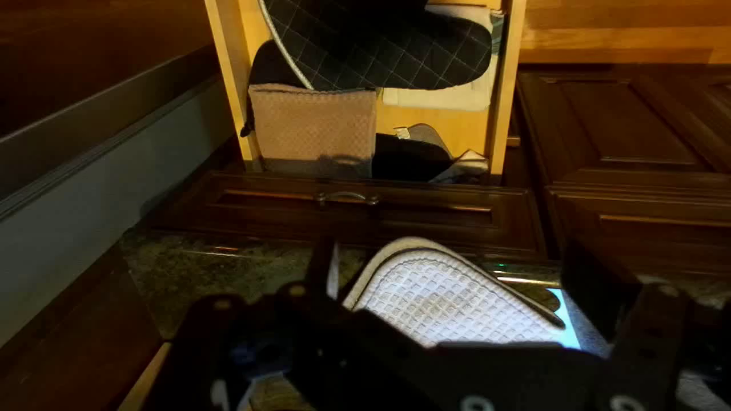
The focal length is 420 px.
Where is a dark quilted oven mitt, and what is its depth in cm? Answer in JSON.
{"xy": [356, 43], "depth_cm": 61.9}
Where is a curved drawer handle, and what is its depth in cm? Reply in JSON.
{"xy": [372, 200], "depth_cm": 59.0}
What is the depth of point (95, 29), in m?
0.863
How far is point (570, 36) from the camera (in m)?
1.101
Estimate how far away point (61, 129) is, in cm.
48.0
